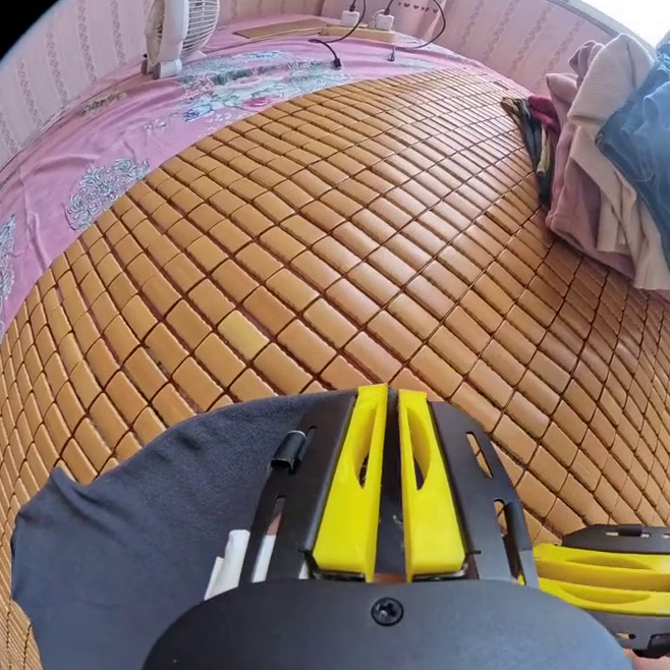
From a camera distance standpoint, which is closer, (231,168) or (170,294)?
(170,294)

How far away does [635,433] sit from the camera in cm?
15.5

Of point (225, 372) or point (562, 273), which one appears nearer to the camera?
point (225, 372)

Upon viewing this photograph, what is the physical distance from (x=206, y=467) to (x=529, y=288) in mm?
284

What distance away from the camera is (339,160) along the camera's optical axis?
0.897 ft

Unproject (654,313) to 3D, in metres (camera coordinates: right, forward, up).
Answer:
(0.393, 0.214, 0.053)

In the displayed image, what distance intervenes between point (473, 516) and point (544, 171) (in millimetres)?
404

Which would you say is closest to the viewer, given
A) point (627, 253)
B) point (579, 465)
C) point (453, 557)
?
point (453, 557)

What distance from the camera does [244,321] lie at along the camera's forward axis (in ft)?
0.642

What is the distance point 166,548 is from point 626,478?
36.4 cm

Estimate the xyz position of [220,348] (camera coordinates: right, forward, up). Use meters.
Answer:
(-0.077, 0.187, -0.007)

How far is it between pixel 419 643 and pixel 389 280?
0.207 meters

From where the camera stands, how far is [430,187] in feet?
0.860

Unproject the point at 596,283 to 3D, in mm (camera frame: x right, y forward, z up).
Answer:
(273, 223, 70)

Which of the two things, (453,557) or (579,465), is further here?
(579,465)

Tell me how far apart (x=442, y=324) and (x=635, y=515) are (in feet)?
0.853

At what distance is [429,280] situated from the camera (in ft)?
0.698

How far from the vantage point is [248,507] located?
0.145 metres

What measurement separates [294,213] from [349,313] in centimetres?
10.7

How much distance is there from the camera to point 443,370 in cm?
18.2

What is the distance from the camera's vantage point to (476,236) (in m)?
0.236

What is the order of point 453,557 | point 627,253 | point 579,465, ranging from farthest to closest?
point 627,253, point 579,465, point 453,557

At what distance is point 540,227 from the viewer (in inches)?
9.91
